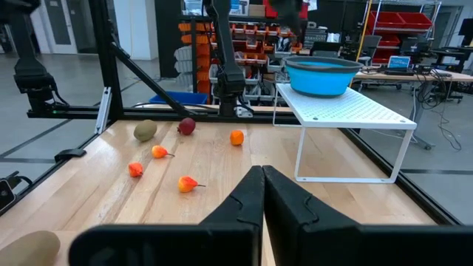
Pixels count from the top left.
Query: If this photo were rotated 360 degrees, which side would the kiwi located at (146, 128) be on, left or right?
Result: left
Query: Which border of the image, left or right, is farther from the kiwi?
Result: right
